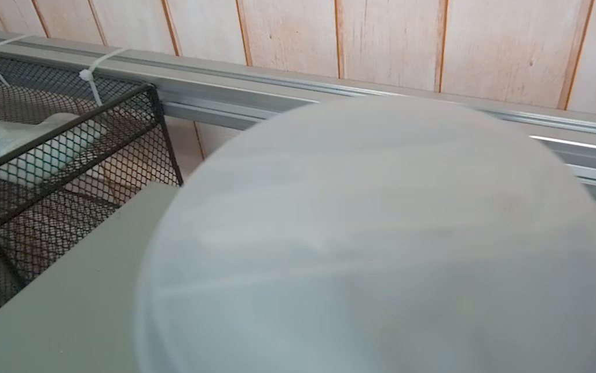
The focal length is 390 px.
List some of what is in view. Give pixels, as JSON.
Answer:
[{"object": "tenth can", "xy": [381, 295]}]

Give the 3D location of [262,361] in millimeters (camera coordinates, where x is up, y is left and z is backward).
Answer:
(-21, 4, -56)

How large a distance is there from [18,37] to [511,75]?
39.5cm

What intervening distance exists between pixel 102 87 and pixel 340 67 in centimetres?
16.5

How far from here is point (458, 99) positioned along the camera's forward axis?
0.219 metres

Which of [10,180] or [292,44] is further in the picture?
[292,44]

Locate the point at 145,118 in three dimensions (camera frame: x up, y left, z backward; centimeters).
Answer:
(4.5, 9.8, -28.2)

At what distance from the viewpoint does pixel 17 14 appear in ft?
1.267

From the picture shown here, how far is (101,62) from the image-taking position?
11.79 inches

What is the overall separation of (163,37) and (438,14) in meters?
0.216

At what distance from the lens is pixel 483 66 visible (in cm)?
21.0

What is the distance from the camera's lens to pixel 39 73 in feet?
1.067

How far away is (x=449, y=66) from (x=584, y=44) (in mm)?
75

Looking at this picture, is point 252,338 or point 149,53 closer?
point 252,338

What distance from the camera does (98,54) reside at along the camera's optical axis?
316 mm

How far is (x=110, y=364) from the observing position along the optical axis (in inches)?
6.17

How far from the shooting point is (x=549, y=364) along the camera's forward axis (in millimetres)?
51

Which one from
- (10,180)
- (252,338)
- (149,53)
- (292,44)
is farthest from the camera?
(149,53)
